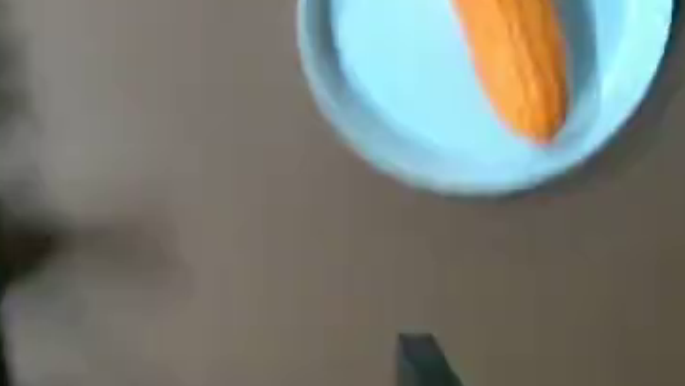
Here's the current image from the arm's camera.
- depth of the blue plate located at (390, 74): 15.3 in
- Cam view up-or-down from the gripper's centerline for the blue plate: Up
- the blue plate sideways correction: 3.6 in to the right
